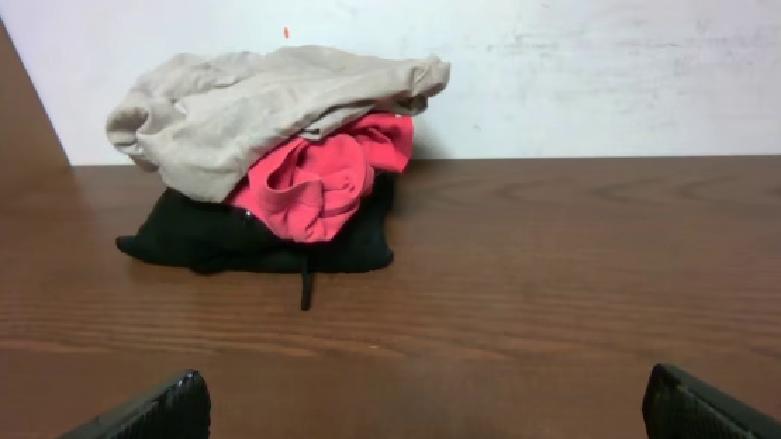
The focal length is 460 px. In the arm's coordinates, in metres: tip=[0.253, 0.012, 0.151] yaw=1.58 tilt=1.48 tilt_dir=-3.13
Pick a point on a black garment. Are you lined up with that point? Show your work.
Black garment: at (206, 237)
Spot straight below the gripper: below the image
Offset right in the image ≈ -0.180 m
Offset up in the image ≈ 0.260 m
Image right, in the arm's axes = (cos(yaw), sin(yaw)) = (cos(1.58), sin(1.58)) = (-0.009, 1.000)
Image up, in the arm's axes = (-sin(yaw), cos(yaw)) = (-1.000, -0.009)
Move = offset right × image right + offset up × image up = -0.180 × (-0.009, 1.000) + 0.260 × (-1.000, -0.009) = (-0.258, -0.182) m
Goal = tip + move = (0.253, 0.012) + (-0.258, -0.182) = (-0.005, -0.170) m
Distance to move = √((-0.258)² + (-0.182)²) = 0.316 m
Lined up (within 0.02 m)? 0.316 ≥ 0.02, so no
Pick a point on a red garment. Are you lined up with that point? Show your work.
Red garment: at (306, 187)
Spot straight below the gripper: below the image
Offset right in the image ≈ -0.085 m
Offset up in the image ≈ 0.246 m
Image right, in the arm's axes = (cos(yaw), sin(yaw)) = (cos(1.58), sin(1.58)) = (-0.009, 1.000)
Image up, in the arm's axes = (-sin(yaw), cos(yaw)) = (-1.000, -0.009)
Move = offset right × image right + offset up × image up = -0.085 × (-0.009, 1.000) + 0.246 × (-1.000, -0.009) = (-0.245, -0.087) m
Goal = tip + move = (0.253, 0.012) + (-0.245, -0.087) = (0.008, -0.075) m
Distance to move = √((-0.245)² + (-0.087)²) = 0.260 m
Lined up (within 0.02 m)? 0.260 ≥ 0.02, so no
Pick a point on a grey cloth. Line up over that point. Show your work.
Grey cloth: at (208, 110)
Spot straight below the gripper: below the image
Offset right in the image ≈ -0.162 m
Offset up in the image ≈ 0.286 m
Image right, in the arm's axes = (cos(yaw), sin(yaw)) = (cos(1.58), sin(1.58)) = (-0.009, 1.000)
Image up, in the arm's axes = (-sin(yaw), cos(yaw)) = (-1.000, -0.009)
Move = offset right × image right + offset up × image up = -0.162 × (-0.009, 1.000) + 0.286 × (-1.000, -0.009) = (-0.285, -0.165) m
Goal = tip + move = (0.253, 0.012) + (-0.285, -0.165) = (-0.032, -0.153) m
Distance to move = √((-0.285)² + (-0.165)²) = 0.329 m
Lined up already (within 0.02 m)? 0.329 ≥ 0.02, so no
